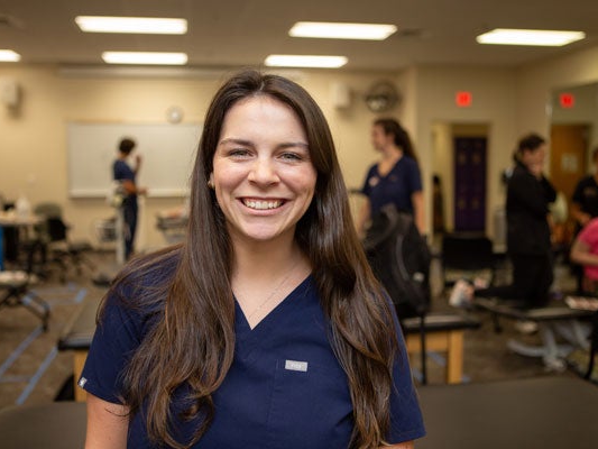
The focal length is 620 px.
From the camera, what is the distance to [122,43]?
25.3ft

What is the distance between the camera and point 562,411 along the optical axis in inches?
65.4

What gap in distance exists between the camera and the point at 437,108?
378 inches

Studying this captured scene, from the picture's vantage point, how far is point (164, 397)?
105cm

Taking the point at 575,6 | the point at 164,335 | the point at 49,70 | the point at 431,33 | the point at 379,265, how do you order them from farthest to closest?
the point at 49,70
the point at 431,33
the point at 575,6
the point at 379,265
the point at 164,335

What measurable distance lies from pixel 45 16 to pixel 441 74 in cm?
577

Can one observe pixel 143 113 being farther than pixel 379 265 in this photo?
Yes

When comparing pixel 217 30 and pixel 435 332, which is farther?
pixel 217 30

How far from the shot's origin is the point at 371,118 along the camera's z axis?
10300 millimetres

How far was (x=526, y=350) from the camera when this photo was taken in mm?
4418

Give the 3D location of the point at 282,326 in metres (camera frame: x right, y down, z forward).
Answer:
(-0.03, 0.18, 1.12)

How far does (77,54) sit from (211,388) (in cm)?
845

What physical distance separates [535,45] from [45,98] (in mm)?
7045

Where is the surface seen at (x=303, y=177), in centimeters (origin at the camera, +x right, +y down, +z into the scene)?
(1, -8, 110)

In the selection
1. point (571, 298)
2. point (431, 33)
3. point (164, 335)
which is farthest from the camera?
point (431, 33)

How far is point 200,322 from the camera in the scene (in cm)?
109

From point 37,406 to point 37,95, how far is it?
8774 mm

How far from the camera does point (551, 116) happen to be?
893cm

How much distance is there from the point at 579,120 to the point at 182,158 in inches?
230

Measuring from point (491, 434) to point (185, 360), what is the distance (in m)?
0.85

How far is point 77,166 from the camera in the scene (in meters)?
9.58

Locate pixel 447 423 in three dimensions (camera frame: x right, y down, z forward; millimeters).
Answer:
(375, 504, 1581)

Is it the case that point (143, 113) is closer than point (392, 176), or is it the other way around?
point (392, 176)
